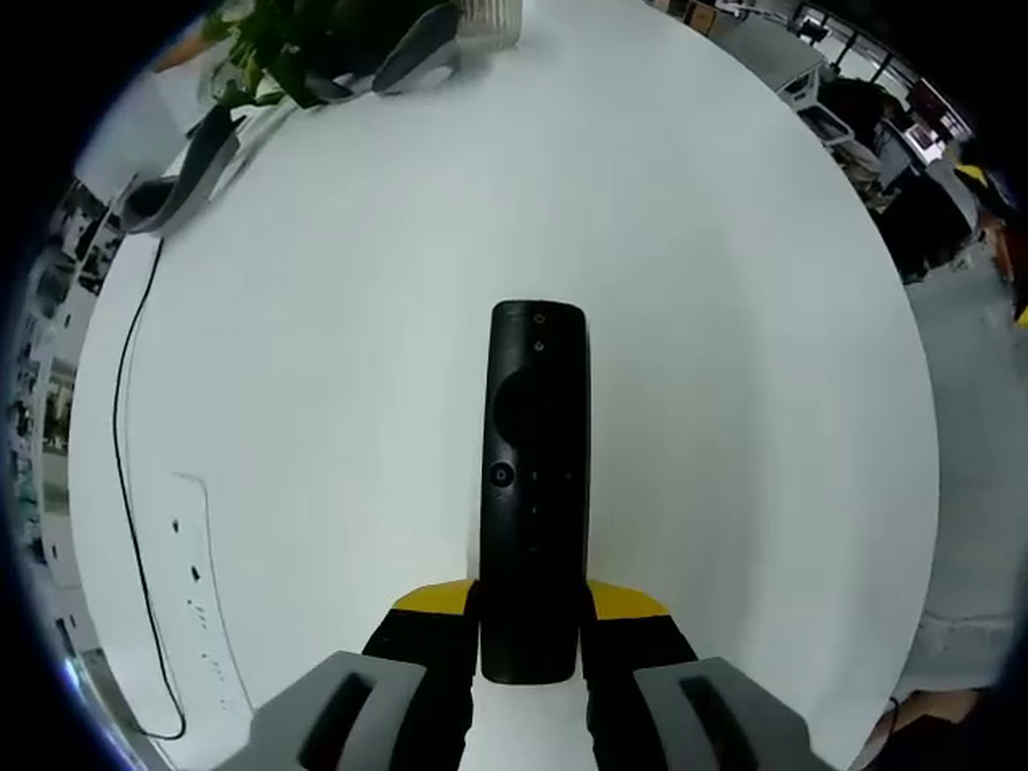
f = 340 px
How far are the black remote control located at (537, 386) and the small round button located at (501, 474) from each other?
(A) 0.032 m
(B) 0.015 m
A
